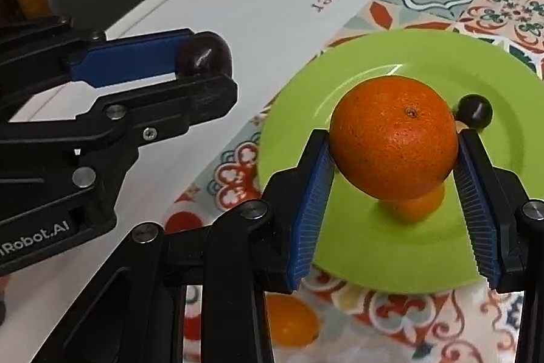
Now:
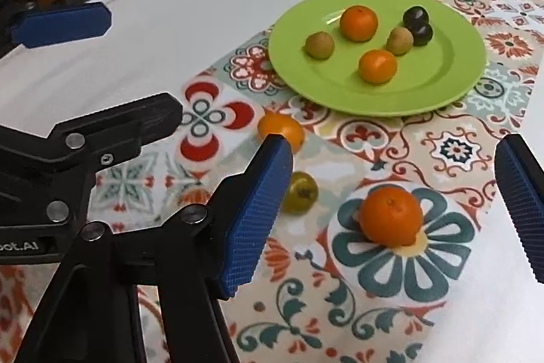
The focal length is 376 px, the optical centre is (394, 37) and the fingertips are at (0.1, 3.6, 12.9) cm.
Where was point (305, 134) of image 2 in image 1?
[320, 310]
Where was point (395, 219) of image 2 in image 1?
out of view
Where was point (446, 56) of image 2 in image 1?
[515, 146]
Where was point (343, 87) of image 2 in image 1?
[365, 226]
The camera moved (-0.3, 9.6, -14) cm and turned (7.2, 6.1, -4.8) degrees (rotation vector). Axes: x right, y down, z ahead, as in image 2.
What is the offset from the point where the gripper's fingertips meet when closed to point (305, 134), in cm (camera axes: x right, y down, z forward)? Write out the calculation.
Same point in image 1: (320, 310)
Lens distortion: too large to triangulate
Depth by eye ≈ 29.0 cm
Right of the camera ≈ -7.1 cm
Down from the camera ≈ 7.8 cm
From the fingertips = (right, down, depth) − fingertips = (-7.1, 7.8, 29.0) − (0.1, 3.6, 12.9) = (-7.2, 4.2, 16.1) cm
If I closed now, would that point be between the fingertips? no
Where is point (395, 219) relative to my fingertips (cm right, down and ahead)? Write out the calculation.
Same point in image 1: out of view, so can't triangulate
Depth by eye ≈ 20.3 cm
Right of the camera ≈ 0.1 cm
Down from the camera ≈ 10.7 cm
From the fingertips = (right, down, depth) − fingertips = (0.1, 10.7, 20.3) − (0.1, 3.6, 12.9) = (0.0, 7.1, 7.4) cm
If I closed now, would that point be between the fingertips? no
